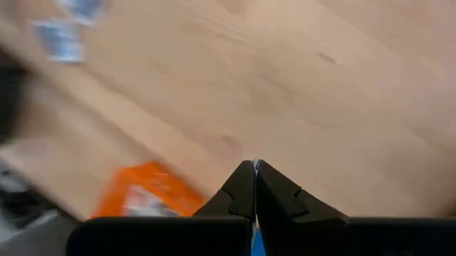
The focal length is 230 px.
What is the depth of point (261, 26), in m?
0.220
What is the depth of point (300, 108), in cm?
23.2
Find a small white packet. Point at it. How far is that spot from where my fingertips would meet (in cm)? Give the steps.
Where the fingertips would meet: pixel (251, 168), depth ≈ 10.9 cm
Small white packet: pixel (55, 30), depth ≈ 27.7 cm
Ahead = object depth − fingertip depth = 27.7 − 10.9 = 16.8 cm
Right of the fingertips ≈ -21.9 cm
Down from the fingertips ≈ -13.7 cm
Distance = √(ahead² + right² + down²) = √(16.8² + (-21.9)² + (-13.7)²) = 30.8 cm
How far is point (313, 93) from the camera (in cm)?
22.5
